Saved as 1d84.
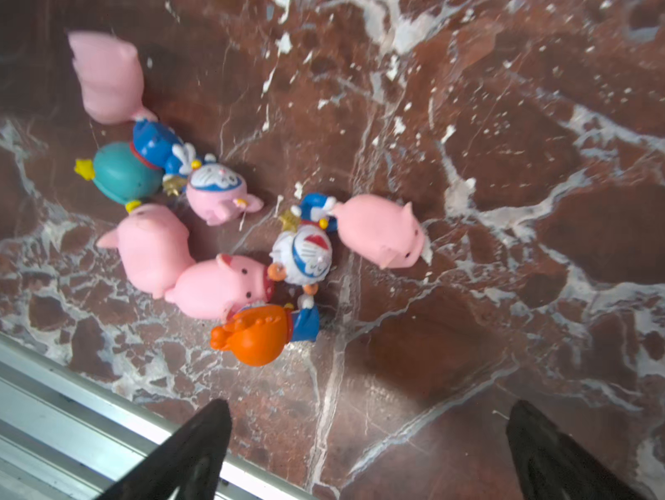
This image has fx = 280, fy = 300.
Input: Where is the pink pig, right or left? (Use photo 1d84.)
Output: left
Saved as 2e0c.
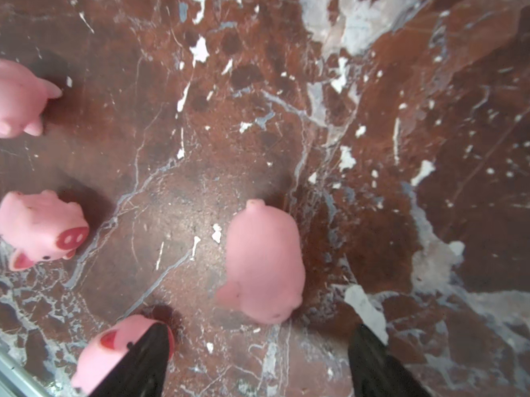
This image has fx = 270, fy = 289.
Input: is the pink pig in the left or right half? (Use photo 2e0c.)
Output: left
